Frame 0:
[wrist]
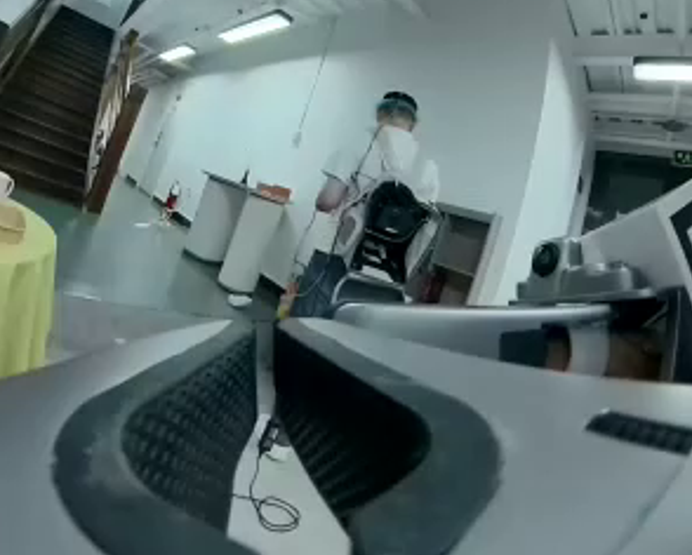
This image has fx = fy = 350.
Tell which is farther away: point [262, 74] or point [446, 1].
point [262, 74]

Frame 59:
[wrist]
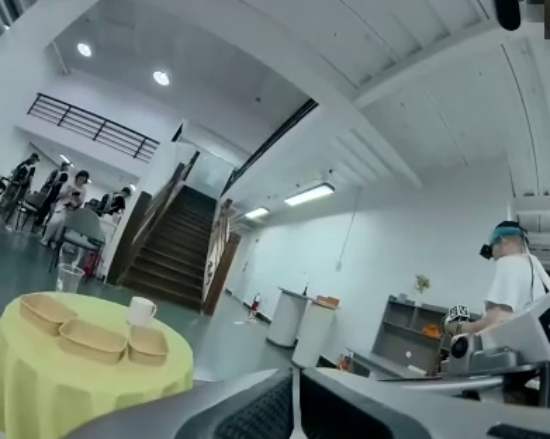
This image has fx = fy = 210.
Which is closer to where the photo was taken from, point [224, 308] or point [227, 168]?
point [224, 308]

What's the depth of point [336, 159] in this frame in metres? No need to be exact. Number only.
2.8

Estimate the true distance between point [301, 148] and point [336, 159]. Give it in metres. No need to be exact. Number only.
0.5

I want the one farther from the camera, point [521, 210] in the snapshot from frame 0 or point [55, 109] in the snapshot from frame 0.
point [55, 109] in the snapshot from frame 0

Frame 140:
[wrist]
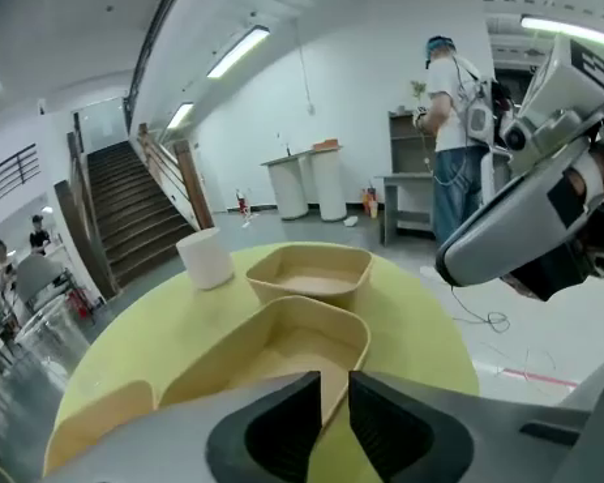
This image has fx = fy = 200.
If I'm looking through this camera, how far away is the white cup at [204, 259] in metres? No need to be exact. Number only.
0.3

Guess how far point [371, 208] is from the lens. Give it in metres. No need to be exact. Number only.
2.0

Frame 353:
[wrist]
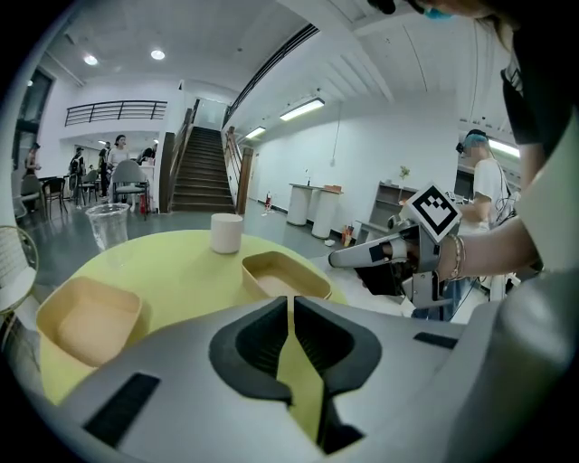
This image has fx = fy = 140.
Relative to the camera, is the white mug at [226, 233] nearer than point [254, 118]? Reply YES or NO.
YES

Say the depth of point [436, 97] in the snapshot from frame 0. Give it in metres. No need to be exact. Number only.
2.1

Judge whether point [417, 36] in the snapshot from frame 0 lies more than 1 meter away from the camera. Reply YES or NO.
YES

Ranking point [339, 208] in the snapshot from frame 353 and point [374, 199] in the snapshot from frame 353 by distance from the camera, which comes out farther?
point [339, 208] in the snapshot from frame 353

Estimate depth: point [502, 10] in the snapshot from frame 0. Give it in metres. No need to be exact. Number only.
1.8

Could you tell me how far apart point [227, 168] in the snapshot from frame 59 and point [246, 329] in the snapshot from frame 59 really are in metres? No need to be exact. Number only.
6.6

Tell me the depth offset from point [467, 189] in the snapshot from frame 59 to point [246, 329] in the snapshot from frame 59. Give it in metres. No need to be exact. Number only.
1.1

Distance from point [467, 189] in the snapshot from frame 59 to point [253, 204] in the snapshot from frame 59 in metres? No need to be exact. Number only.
4.7

